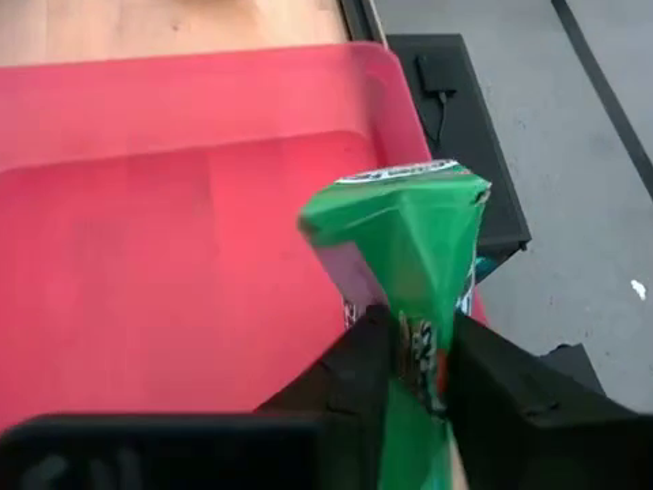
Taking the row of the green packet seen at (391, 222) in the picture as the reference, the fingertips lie below it.
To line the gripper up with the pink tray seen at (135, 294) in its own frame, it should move 14 centimetres to the left and 6 centimetres down.
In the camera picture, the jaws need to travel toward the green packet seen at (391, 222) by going up.
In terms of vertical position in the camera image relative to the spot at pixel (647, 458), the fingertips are further up.
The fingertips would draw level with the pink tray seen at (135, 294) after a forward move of 12 centimetres.
